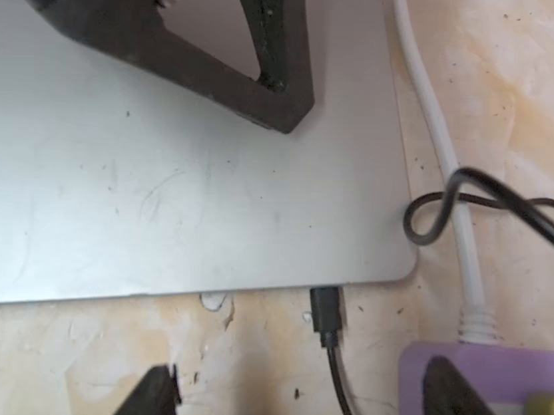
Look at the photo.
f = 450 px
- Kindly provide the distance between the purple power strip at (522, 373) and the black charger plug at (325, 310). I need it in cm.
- 6.1 centimeters
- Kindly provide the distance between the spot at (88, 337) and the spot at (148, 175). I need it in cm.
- 4.9 centimeters
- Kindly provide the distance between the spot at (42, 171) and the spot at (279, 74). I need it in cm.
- 7.9 centimeters
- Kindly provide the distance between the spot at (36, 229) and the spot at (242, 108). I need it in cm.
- 7.1 centimeters
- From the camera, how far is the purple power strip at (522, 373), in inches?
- 5.5 inches
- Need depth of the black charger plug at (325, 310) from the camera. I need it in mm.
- 152 millimeters
